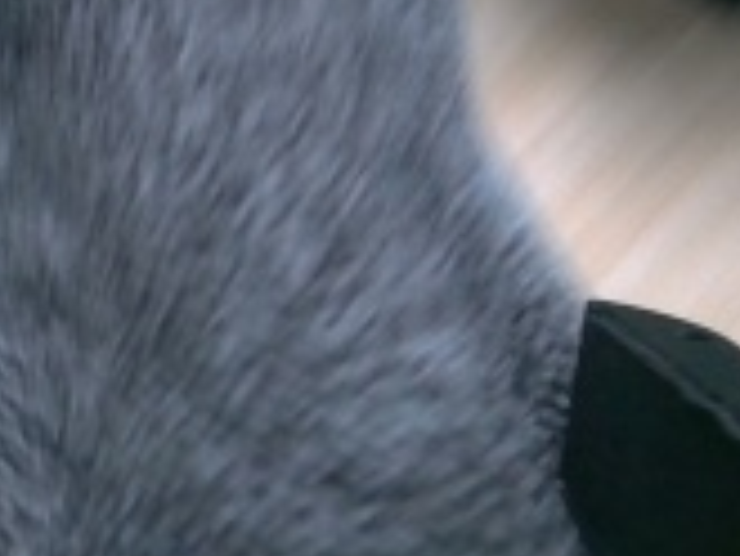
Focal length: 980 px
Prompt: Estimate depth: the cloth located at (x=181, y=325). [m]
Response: about 0.097 metres

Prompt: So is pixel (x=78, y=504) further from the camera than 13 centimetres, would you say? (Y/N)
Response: N

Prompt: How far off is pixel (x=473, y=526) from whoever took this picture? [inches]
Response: about 3.8 inches

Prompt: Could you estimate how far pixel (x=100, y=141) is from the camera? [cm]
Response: about 9.9 centimetres

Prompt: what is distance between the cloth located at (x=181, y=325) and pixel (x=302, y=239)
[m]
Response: about 0.016 metres

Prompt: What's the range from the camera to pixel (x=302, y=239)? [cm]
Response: about 10.4 centimetres

